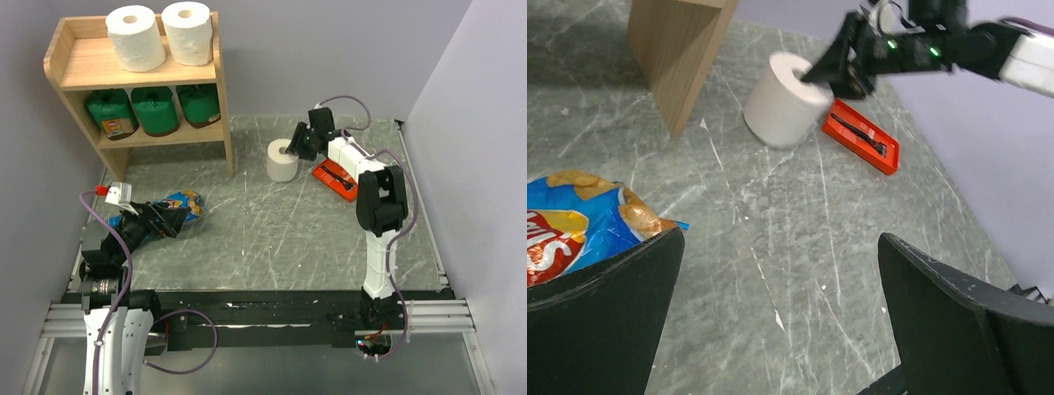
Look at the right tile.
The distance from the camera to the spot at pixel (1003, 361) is 6 centimeters.
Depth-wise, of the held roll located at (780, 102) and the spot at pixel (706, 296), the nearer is the spot at pixel (706, 296).
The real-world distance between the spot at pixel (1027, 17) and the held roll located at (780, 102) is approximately 61 centimeters.
